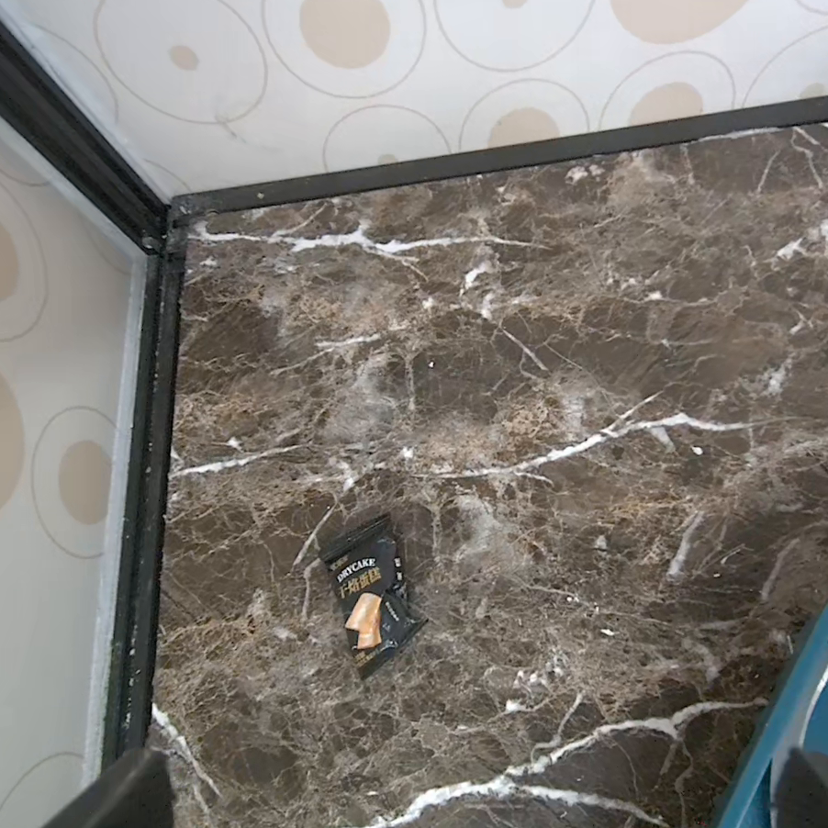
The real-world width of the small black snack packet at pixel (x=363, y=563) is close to 1.7 in.
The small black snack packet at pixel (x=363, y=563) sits 14.7 in from the camera.
